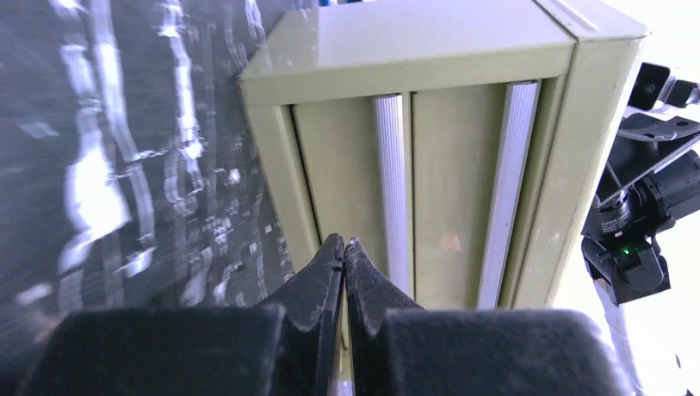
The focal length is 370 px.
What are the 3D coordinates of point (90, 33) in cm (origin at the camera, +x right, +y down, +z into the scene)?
(-5.9, -3.7, 8.3)

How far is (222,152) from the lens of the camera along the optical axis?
0.492 ft

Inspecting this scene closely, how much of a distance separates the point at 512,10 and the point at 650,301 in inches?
16.29

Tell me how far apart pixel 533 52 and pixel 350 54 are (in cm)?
8.0

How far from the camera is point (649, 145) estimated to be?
29.8 cm

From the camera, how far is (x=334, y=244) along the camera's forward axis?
127 mm

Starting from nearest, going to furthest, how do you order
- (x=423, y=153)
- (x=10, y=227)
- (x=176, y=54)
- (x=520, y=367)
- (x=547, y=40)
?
(x=520, y=367)
(x=10, y=227)
(x=176, y=54)
(x=547, y=40)
(x=423, y=153)

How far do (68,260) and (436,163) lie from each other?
0.163 m

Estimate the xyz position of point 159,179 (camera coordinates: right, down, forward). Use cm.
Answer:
(-5.4, -0.5, 10.5)

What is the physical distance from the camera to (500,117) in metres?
0.179

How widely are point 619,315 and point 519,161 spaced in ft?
1.273

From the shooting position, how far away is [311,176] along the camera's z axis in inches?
8.14

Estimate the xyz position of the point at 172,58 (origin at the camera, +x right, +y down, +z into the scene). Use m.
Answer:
(-0.056, -0.044, 0.117)

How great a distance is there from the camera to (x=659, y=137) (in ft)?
0.955

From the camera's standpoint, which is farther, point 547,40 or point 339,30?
point 339,30

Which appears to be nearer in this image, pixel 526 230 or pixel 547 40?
pixel 547 40

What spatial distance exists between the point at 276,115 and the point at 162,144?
7.8cm

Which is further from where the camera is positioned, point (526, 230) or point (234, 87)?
point (526, 230)

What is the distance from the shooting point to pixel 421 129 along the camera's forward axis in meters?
0.185

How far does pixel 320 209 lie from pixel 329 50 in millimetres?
88

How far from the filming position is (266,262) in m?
0.194

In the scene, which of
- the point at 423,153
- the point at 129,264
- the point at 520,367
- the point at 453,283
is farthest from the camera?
the point at 453,283

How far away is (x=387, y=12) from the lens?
227 millimetres
